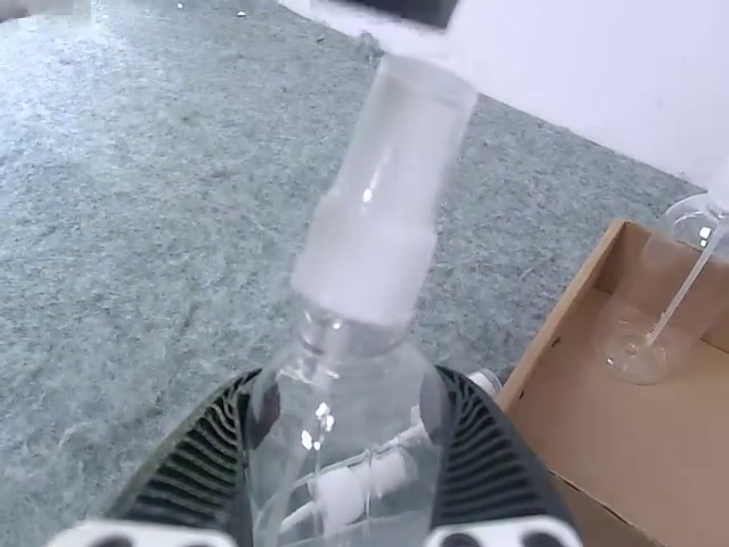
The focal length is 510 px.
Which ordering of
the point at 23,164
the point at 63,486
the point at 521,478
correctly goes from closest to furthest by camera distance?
1. the point at 521,478
2. the point at 63,486
3. the point at 23,164

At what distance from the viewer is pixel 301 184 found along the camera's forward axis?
324 mm

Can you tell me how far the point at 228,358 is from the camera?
245 mm

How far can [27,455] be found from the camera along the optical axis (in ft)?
0.700

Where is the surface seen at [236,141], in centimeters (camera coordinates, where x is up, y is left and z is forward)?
(8.9, 9.3, 34.5)

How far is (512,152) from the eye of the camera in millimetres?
357

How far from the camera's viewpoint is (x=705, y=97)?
1.123ft

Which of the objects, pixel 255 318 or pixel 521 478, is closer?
pixel 521 478

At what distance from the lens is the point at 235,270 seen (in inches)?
10.93

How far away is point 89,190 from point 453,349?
23.4cm

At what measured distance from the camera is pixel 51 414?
22.5 cm

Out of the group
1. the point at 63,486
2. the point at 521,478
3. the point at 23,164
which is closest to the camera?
the point at 521,478

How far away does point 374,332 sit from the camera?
0.374 feet

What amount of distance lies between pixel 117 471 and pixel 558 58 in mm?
384

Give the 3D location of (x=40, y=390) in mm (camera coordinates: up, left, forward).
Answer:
(-52, 150, 231)

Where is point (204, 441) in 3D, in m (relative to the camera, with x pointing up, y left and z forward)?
(-0.031, 0.032, 0.097)

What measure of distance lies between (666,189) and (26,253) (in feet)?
1.287

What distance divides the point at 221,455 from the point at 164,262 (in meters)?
0.206

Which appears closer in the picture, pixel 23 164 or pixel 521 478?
pixel 521 478

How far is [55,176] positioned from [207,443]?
290mm

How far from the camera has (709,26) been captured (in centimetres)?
32.2

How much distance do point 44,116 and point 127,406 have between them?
239 millimetres

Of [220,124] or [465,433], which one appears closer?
[465,433]
